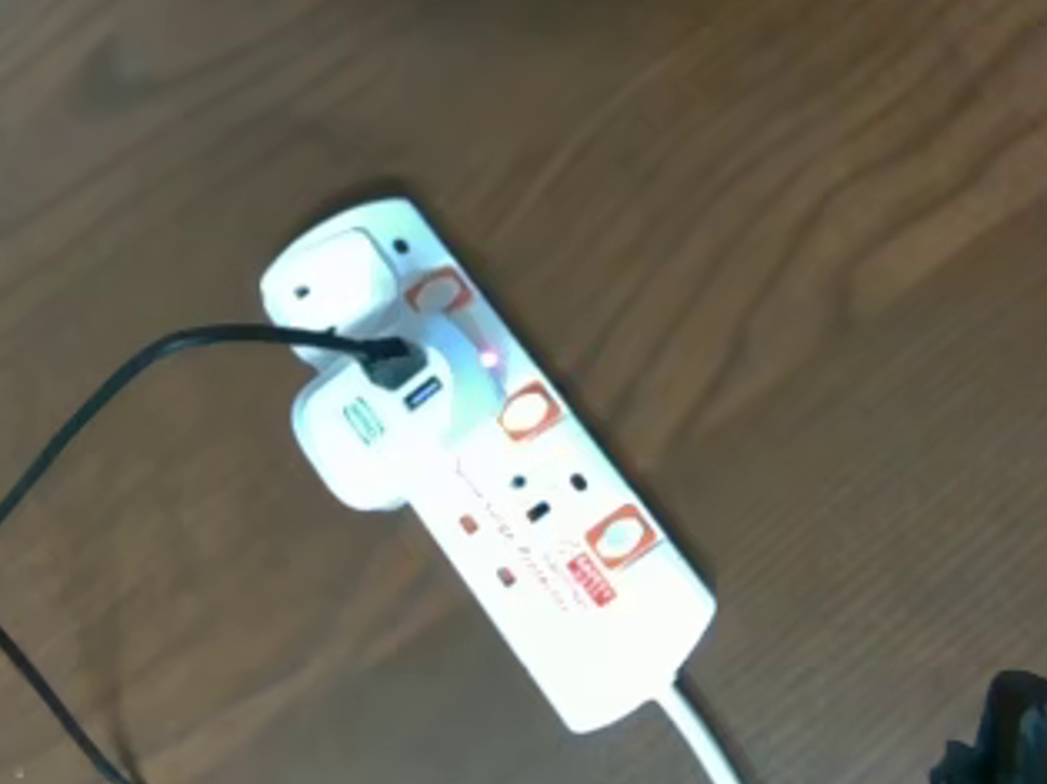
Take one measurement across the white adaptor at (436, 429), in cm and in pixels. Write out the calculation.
Real span: about 20.6 cm
Edge pixels: (295, 245), (646, 703)
Span in pixels = sqrt((646 - 295)^2 + (703 - 245)^2) = 577 px
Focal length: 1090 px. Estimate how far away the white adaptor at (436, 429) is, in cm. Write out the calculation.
Depth = focal length * real span / span in pixels = 1090 * 20.6 / 577 = 38.9 cm
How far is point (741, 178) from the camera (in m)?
0.399
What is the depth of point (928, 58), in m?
0.387
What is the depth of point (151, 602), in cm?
43.4
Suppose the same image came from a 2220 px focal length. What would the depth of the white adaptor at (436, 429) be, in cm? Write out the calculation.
Depth = focal length * real span / span in pixels = 2220 * 20.6 / 577 = 79.3 cm
